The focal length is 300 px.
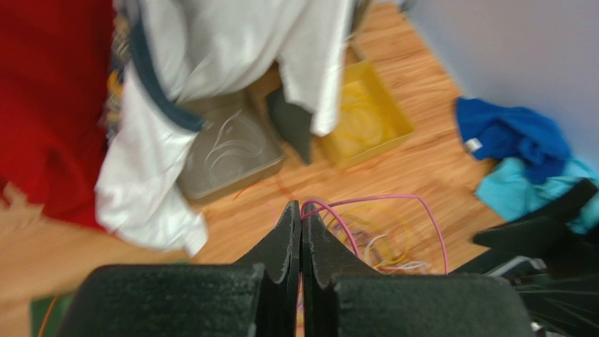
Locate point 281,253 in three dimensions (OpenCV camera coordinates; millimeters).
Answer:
(-6, 23, 84)

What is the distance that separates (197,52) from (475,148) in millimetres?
617

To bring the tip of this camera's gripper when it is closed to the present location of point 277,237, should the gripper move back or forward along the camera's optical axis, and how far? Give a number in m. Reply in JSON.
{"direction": "back", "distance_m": 0.052}

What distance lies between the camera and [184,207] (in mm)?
512

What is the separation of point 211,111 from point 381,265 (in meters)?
0.450

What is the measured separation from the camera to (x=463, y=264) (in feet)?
1.932

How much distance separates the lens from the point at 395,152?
2.198 feet

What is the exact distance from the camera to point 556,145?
619mm

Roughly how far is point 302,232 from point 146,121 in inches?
12.30

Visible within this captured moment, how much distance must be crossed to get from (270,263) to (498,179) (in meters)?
0.732

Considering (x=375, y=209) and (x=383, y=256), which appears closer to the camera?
(x=383, y=256)

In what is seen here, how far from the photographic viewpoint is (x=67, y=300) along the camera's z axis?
403 mm

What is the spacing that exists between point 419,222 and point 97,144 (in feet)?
1.897

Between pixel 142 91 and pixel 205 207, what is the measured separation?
0.270 m

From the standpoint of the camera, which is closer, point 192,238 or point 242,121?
point 192,238

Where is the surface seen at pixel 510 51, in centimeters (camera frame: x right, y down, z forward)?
(48.6, -28.3, 70.7)

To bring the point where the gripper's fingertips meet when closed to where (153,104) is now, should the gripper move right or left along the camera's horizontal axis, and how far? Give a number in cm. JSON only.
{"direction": "left", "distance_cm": 16.3}

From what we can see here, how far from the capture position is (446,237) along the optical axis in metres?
0.606

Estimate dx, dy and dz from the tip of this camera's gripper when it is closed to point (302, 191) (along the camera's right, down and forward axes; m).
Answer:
(-0.002, 0.019, 0.442)

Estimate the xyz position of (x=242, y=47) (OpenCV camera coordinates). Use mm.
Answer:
(-86, -173, 424)

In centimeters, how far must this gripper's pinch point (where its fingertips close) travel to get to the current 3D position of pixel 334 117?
25.0

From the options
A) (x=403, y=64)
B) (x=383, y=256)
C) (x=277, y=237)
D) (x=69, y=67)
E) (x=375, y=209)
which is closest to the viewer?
(x=277, y=237)

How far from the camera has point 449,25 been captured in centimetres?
82.7

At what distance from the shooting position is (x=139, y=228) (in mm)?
474

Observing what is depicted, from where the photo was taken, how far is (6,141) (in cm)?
28.1

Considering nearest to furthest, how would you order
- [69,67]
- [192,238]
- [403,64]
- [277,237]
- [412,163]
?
1. [277,237]
2. [69,67]
3. [192,238]
4. [412,163]
5. [403,64]

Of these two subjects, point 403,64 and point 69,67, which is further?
point 403,64
